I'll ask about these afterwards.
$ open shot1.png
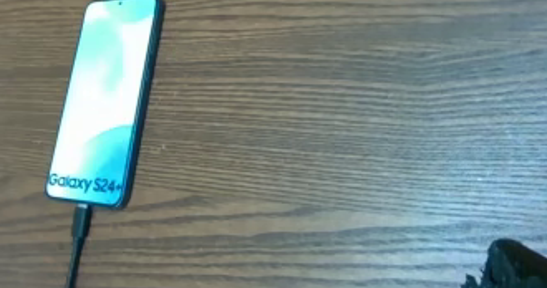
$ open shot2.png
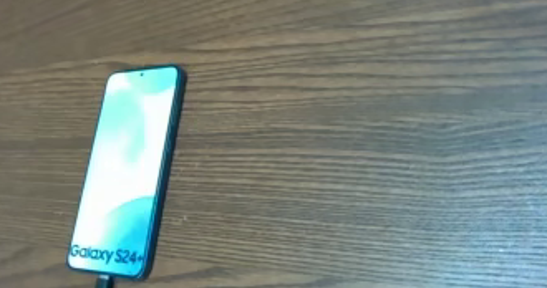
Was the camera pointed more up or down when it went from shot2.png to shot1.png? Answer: down
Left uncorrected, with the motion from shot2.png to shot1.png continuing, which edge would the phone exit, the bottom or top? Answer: top
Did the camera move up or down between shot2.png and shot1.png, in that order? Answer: down
